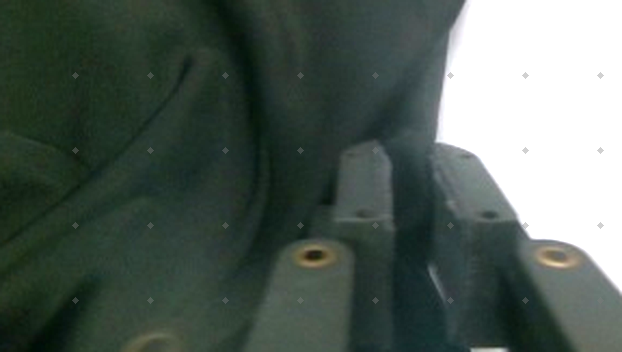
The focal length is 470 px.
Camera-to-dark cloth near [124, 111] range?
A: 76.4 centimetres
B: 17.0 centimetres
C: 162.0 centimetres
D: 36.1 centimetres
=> B
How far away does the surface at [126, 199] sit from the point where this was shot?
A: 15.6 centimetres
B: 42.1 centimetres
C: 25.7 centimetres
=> A
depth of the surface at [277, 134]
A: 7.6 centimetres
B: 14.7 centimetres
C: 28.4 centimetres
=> B
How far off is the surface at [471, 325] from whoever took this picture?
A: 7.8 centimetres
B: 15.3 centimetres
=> A
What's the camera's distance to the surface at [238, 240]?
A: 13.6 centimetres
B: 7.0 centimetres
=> A
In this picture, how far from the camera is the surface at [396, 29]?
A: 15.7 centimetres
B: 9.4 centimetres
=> A
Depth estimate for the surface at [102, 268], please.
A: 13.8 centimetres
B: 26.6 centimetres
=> A
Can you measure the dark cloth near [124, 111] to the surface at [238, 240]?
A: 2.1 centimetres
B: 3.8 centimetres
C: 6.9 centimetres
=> C
